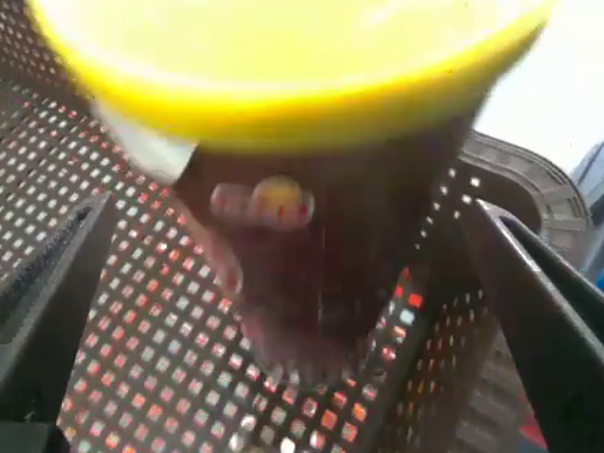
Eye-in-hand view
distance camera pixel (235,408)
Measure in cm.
24.5 cm.

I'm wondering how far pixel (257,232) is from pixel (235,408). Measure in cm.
18.9 cm.

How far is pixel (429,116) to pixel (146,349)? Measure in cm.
23.5 cm.

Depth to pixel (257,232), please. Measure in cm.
8.5 cm.

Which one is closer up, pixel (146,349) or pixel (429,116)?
Pixel (429,116).

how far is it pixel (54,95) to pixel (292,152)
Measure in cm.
33.1 cm.

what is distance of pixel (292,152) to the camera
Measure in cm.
6.6 cm.

